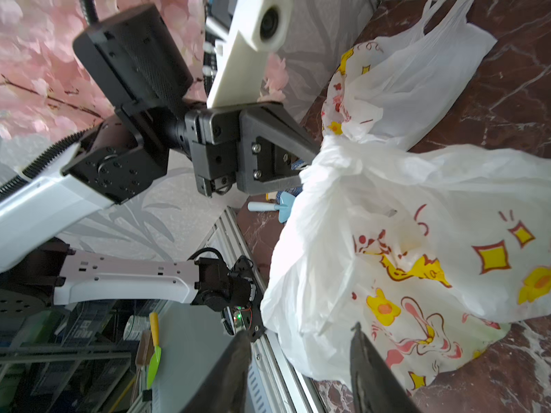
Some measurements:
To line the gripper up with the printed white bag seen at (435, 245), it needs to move 9 centimeters right.
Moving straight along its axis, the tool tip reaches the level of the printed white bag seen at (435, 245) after 7 centimeters.
